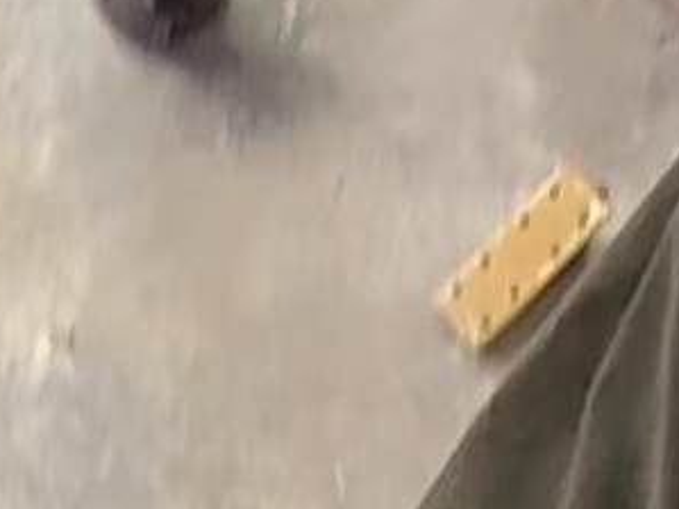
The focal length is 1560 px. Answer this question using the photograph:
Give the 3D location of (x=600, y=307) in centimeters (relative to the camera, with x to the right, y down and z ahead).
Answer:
(6.0, 1.2, 35.7)

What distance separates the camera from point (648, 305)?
332mm

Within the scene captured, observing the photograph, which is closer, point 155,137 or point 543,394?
point 543,394

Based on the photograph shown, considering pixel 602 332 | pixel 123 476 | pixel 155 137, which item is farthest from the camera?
pixel 155 137

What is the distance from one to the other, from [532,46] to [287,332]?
413 millimetres

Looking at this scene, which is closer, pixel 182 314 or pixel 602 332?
pixel 602 332

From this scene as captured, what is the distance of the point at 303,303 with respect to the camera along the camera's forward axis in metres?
1.622

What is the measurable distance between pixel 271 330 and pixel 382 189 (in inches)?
7.94

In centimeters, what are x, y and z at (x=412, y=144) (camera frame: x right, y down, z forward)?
(7.9, -12.0, 169.2)

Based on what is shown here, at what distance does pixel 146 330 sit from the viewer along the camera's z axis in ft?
5.298

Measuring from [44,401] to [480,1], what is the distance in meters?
0.633

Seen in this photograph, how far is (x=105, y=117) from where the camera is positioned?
176.1 cm

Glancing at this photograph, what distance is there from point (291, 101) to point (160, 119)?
16.2 cm

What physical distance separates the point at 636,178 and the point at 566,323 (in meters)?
1.216

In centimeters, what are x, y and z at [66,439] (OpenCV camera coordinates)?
(-26.5, 18.1, 156.5)

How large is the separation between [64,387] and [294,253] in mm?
269

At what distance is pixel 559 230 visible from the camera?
5.018 feet

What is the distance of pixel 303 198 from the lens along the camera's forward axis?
66.92 inches

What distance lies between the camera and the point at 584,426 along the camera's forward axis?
34.1 centimetres

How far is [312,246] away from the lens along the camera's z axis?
1.664 metres

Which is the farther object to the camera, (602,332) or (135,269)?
(135,269)

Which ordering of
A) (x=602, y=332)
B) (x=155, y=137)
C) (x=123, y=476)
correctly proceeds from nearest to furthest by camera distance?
(x=602, y=332), (x=123, y=476), (x=155, y=137)

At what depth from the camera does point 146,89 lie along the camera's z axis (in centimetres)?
176.4
